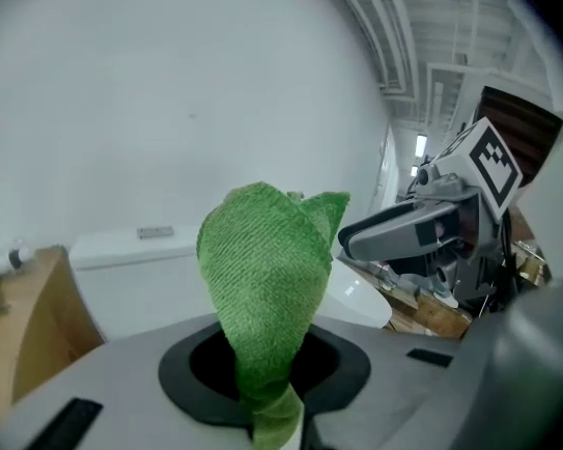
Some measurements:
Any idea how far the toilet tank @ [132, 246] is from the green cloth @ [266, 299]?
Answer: 343 mm
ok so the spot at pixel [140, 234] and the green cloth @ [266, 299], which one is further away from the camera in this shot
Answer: The spot at pixel [140, 234]
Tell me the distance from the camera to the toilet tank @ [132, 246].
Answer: 230 mm
